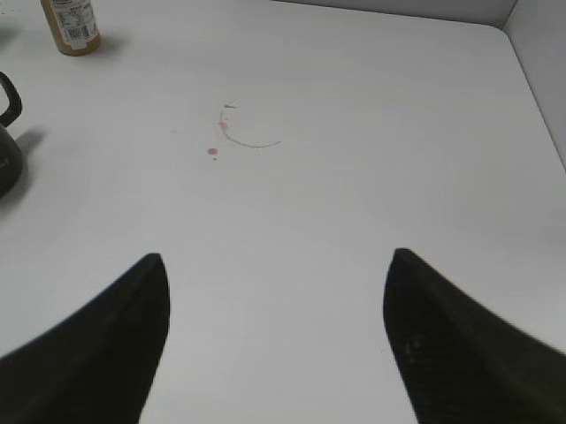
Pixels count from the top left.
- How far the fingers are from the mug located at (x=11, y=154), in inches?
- 14.0 inches
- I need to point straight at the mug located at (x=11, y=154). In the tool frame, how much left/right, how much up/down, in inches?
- left 9.0 inches; down 2.0 inches
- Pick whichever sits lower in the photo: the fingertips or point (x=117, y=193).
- the fingertips
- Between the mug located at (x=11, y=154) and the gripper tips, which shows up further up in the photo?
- the mug located at (x=11, y=154)
